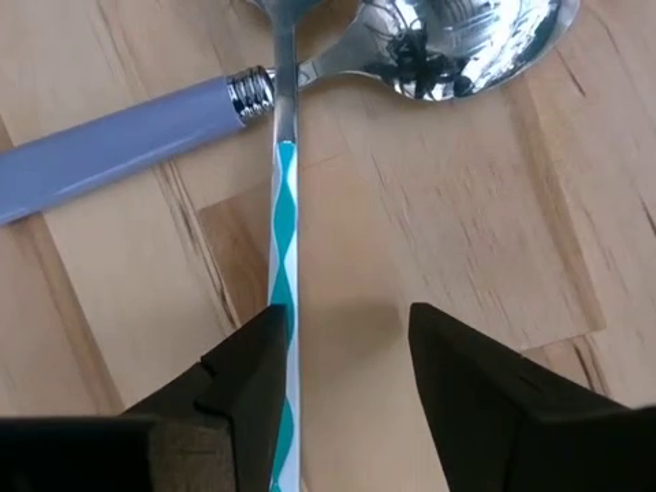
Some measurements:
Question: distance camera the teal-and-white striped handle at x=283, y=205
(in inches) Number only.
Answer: 4.1

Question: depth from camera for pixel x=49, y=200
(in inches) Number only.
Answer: 4.4

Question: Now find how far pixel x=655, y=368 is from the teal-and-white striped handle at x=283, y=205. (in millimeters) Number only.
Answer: 97

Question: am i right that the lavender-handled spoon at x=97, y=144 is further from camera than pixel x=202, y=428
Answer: yes

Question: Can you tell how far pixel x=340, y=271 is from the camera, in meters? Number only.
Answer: 0.111

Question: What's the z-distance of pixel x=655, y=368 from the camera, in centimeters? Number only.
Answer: 10.8

